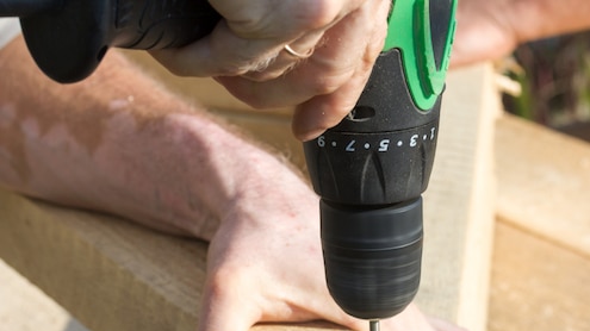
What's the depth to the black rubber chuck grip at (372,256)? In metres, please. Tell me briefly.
The distance from the camera to the black rubber chuck grip at (372,256) is 0.653 metres.
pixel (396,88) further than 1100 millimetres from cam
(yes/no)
No.
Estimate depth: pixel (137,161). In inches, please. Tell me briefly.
Seen from the camera, pixel (137,161) lies at a depth of 33.8 inches.
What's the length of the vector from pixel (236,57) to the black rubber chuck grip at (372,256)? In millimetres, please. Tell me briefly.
The Euclidean distance from pixel (236,57) to the black rubber chuck grip at (372,256) measures 118 millimetres.
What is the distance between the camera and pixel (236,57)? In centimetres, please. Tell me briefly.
The z-distance from the camera to pixel (236,57) is 57.4 centimetres.
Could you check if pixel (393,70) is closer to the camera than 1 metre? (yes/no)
Yes.
